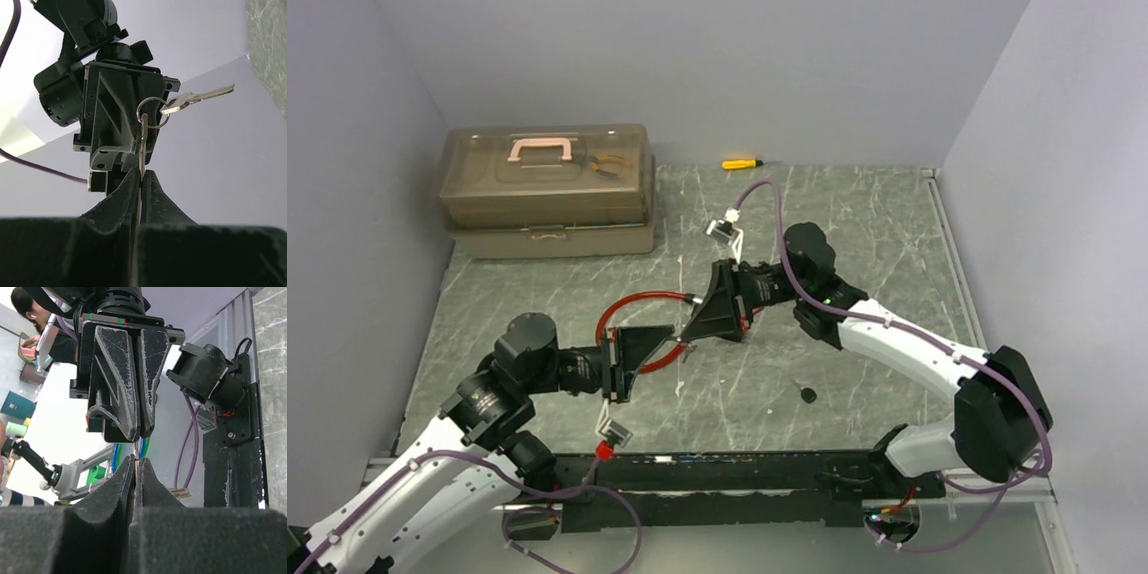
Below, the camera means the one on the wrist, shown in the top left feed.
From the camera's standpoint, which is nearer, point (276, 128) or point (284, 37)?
point (284, 37)

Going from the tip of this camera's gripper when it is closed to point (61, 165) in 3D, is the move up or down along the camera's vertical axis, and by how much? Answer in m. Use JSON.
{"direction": "down", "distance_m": 0.065}

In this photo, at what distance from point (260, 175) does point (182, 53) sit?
1.549 ft

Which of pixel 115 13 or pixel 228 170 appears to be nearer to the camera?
pixel 115 13

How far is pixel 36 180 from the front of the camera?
40.29 inches

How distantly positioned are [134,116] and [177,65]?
80.0cm

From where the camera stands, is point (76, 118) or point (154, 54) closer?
point (76, 118)

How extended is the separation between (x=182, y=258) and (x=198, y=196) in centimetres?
75.8

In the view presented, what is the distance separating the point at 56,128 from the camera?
1.056 metres

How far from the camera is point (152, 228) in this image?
3.4 cm

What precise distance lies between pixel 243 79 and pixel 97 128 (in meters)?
0.800

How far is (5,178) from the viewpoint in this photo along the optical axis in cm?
109.9

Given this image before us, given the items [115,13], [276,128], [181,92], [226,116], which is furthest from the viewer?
[181,92]

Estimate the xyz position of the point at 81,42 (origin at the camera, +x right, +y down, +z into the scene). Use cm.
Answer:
(-6.3, -10.2, 26.5)

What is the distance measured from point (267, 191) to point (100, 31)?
0.623 m

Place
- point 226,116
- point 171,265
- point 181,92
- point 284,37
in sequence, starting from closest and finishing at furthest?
point 171,265, point 284,37, point 226,116, point 181,92

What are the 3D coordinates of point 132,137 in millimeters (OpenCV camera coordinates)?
(-6, -3, 160)

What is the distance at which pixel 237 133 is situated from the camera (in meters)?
0.803

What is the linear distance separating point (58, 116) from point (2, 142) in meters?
0.878

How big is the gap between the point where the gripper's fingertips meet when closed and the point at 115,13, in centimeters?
22.9

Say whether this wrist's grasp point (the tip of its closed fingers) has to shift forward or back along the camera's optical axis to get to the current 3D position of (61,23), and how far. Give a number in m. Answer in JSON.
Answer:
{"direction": "forward", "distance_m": 0.120}

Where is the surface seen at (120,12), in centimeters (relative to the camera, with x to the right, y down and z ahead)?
(-6.4, -36.7, 72.4)

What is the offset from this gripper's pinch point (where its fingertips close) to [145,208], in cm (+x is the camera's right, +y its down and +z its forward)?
(0.0, 0.4, -6.0)

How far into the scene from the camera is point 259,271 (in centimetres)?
3.0

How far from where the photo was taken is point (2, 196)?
3.460ft

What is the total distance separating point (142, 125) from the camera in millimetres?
153

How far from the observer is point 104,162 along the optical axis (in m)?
0.244
